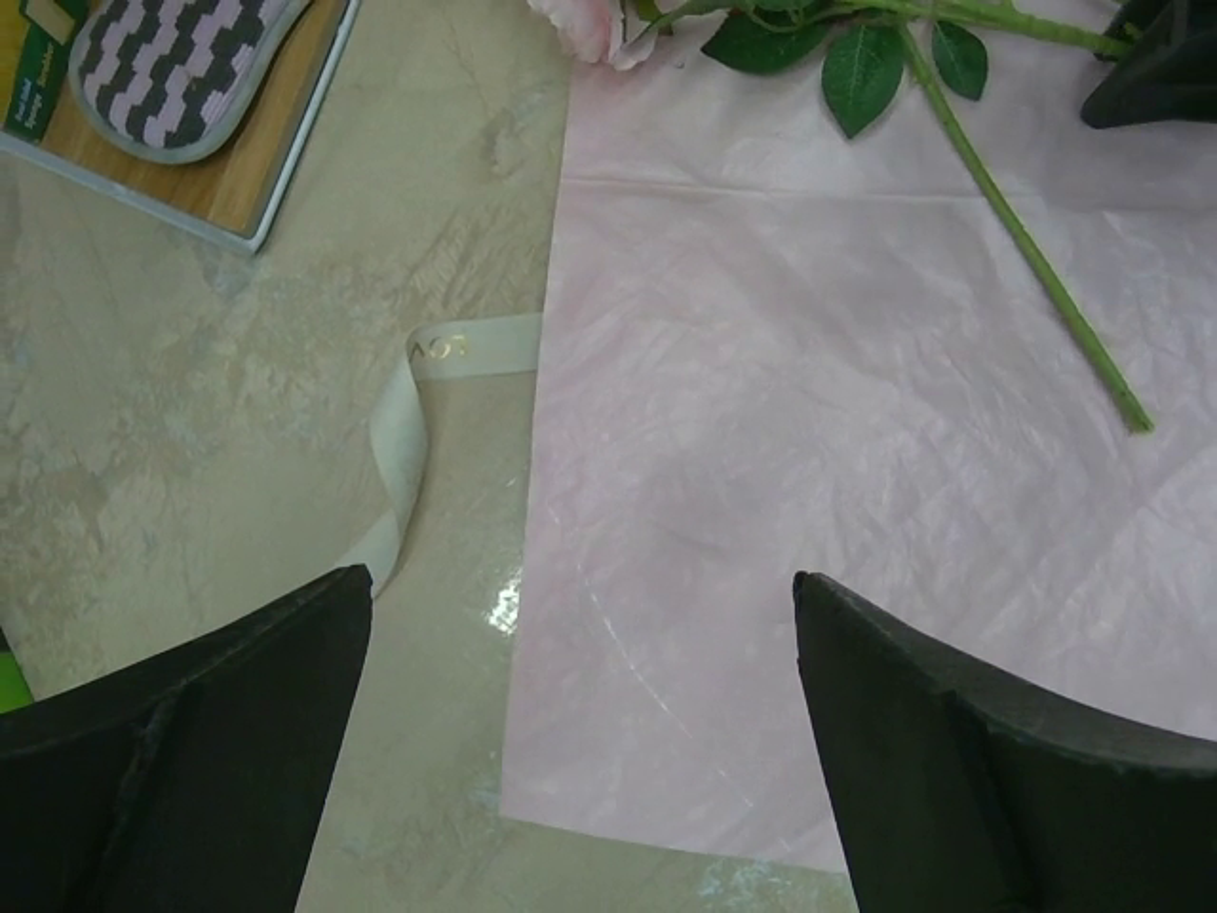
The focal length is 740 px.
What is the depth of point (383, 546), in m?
0.331
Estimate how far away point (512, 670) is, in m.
0.325
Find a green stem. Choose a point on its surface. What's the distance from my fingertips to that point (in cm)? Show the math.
Where the fingertips would meet: pixel (579, 585), depth ≈ 14.8 cm
Green stem: pixel (1075, 322), depth ≈ 28.8 cm
Ahead = object depth - fingertip depth = 28.8 - 14.8 = 14.0 cm
Right of the fingertips ≈ 18.7 cm
Down from the fingertips ≈ -7.9 cm
Distance = √(ahead² + right² + down²) = √(14.0² + 18.7² + (-7.9)²) = 24.7 cm
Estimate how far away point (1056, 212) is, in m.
0.290
